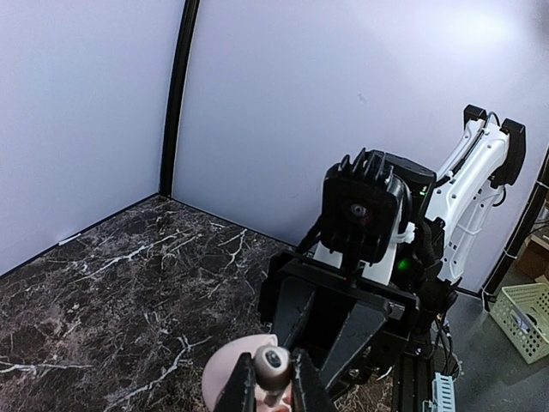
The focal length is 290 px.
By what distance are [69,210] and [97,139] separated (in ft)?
0.58

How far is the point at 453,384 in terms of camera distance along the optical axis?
1.290 ft

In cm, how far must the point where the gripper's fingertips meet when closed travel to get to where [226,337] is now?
38.9

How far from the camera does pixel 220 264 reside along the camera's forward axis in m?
0.61

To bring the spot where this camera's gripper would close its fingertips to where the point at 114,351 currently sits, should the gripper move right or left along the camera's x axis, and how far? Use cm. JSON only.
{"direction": "left", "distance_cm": 22.9}

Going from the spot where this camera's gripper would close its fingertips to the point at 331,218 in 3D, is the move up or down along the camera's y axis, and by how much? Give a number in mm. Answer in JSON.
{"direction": "up", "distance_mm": 49}

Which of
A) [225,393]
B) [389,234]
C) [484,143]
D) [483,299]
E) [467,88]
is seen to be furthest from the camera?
[483,299]

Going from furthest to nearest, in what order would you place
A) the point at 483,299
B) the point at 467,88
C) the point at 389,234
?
the point at 483,299 → the point at 467,88 → the point at 389,234

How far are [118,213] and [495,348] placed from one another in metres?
1.00

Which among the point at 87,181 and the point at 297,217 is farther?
the point at 297,217

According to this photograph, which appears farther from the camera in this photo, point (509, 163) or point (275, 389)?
point (509, 163)

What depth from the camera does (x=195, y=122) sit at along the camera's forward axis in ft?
2.69

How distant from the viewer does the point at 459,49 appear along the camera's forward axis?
505mm

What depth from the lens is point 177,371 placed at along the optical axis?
0.36 m

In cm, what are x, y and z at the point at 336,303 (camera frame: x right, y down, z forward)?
(4.0, 5.5, 16.1)

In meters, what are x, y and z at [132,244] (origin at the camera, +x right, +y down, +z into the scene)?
(-0.299, 0.082, 0.603)

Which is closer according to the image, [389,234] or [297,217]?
[389,234]

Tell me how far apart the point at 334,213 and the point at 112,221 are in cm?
66.8

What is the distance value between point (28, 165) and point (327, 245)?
57.8cm

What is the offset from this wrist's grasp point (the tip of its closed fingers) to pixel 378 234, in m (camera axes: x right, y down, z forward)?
(0.050, -0.041, 0.039)

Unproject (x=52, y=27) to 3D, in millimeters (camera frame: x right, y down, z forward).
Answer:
(-395, -330, 370)

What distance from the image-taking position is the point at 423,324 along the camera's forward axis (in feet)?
1.59

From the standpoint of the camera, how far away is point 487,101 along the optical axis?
51.9 centimetres

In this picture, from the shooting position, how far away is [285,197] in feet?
2.60

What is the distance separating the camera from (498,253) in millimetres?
619

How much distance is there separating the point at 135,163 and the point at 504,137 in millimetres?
818

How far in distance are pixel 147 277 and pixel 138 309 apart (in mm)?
86
